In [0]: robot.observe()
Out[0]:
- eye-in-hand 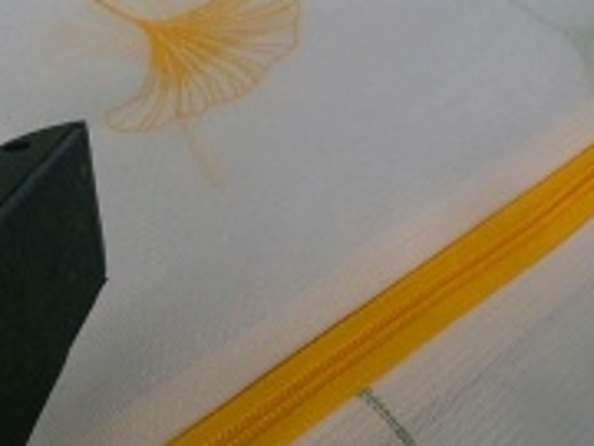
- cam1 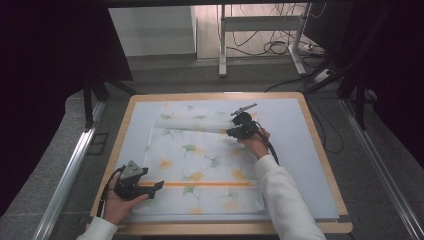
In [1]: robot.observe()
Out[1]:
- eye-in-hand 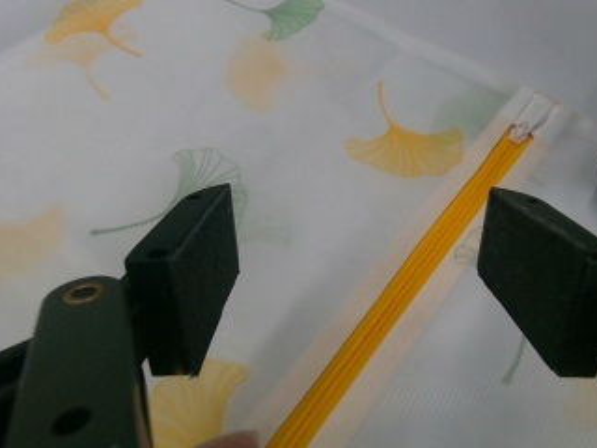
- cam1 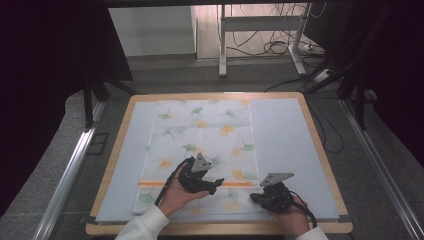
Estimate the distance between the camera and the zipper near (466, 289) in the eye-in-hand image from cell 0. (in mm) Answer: 135 mm.
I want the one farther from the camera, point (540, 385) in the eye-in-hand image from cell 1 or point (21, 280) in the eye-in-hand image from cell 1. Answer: Point (21, 280) in the eye-in-hand image from cell 1.
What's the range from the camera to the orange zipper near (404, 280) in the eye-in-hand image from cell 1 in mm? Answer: 150 mm.
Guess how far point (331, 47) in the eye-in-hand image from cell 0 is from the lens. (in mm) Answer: 159 mm.
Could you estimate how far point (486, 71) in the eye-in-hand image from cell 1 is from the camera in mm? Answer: 208 mm.
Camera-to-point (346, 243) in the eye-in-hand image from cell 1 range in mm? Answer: 159 mm.
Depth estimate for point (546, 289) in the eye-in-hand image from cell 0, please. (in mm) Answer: 135 mm.
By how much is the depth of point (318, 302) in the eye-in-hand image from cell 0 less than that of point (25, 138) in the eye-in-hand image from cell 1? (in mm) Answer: 64 mm.
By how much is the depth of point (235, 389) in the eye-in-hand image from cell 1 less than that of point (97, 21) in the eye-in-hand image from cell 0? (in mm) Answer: 25 mm.
